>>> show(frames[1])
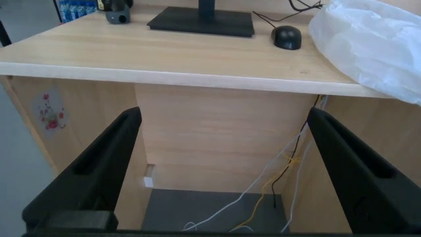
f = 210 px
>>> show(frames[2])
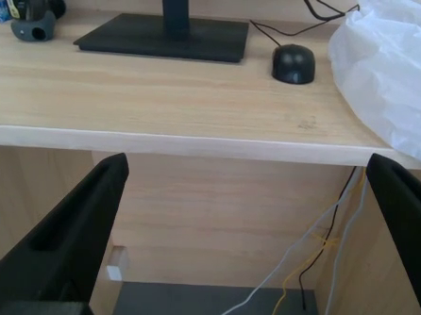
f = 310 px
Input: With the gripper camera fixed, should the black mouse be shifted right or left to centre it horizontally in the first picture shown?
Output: left
